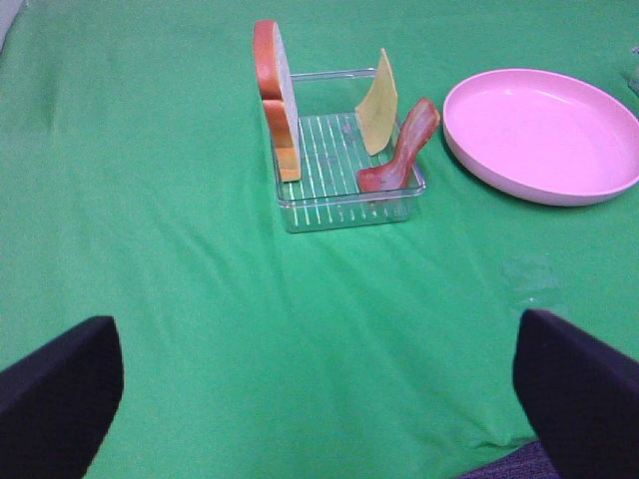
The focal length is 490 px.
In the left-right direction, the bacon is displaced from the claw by 10 centimetres right.
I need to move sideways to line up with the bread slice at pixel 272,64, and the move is 3 centimetres left.
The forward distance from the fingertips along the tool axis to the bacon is 35 centimetres.
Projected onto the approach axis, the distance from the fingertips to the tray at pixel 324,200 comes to 31 centimetres.
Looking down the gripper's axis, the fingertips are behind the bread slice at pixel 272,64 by 33 centimetres.
